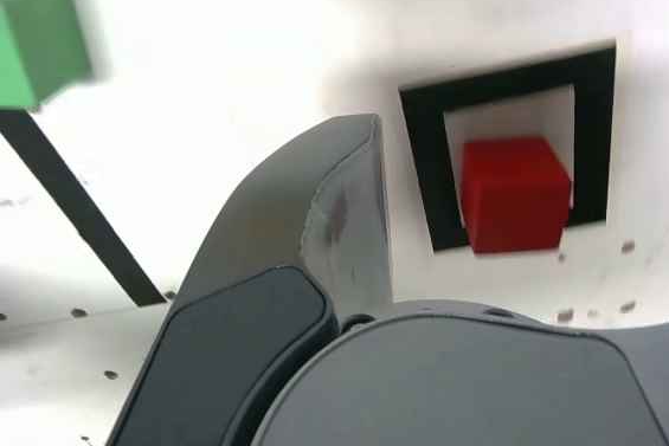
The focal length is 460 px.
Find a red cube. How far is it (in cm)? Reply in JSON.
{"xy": [513, 193], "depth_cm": 20.2}
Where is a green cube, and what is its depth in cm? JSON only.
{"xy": [42, 44], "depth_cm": 16.9}
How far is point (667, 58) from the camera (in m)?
0.206
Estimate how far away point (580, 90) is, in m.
0.214
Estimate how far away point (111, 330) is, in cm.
30.2
